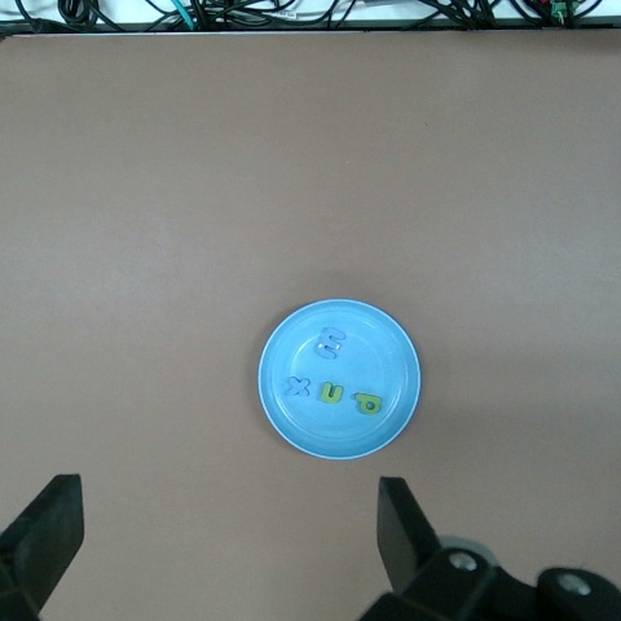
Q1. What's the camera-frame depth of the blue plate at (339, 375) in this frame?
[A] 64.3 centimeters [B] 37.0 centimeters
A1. [A]

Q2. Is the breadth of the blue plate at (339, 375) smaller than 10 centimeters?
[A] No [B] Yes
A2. [A]

